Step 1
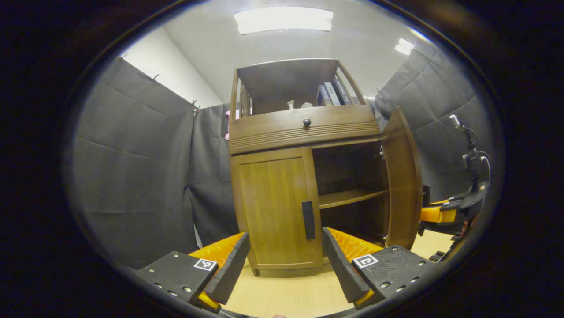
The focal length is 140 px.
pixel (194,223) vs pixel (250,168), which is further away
Pixel (194,223).
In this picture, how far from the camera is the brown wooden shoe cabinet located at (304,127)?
About 45.4 centimeters.
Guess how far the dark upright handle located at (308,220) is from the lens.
About 40.0 centimeters.
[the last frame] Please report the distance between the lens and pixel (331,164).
About 76.9 centimeters.
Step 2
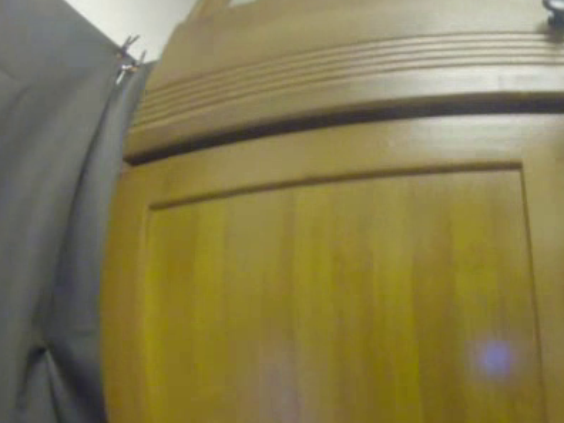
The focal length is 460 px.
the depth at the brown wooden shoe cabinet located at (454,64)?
About 23.1 centimeters.
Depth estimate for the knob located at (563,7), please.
About 21.8 centimeters.
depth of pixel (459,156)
About 20.7 centimeters.
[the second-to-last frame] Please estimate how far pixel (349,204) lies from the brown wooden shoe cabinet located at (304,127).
About 62.1 centimeters.
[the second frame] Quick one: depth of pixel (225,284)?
About 22.6 centimeters.
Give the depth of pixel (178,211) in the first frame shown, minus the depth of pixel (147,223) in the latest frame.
50.4 centimeters.
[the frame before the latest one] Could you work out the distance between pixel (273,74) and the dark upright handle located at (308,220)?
About 85.2 centimeters.
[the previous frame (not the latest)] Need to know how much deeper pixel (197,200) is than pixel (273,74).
About 24.7 centimeters.
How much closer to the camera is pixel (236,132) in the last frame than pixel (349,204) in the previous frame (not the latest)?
49.2 centimeters.
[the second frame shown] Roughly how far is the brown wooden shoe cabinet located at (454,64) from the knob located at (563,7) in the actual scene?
About 8.4 centimeters.
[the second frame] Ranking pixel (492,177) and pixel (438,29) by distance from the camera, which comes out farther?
Pixel (438,29).
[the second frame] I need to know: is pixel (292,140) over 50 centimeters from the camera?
Nope.
